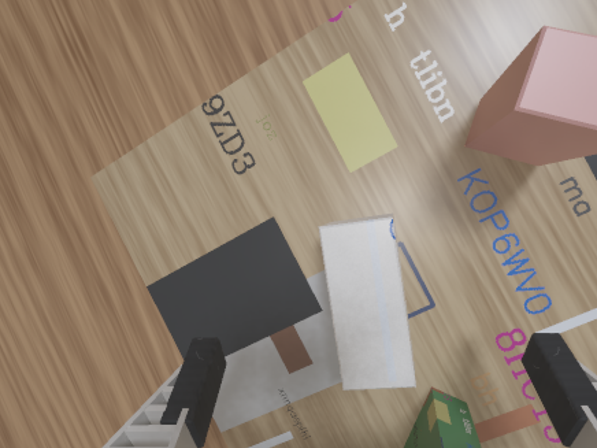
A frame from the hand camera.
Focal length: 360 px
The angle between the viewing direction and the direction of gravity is 16°.
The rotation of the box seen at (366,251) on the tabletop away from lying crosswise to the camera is 81°.
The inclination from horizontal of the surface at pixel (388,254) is 1°.
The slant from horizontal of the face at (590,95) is 0°.
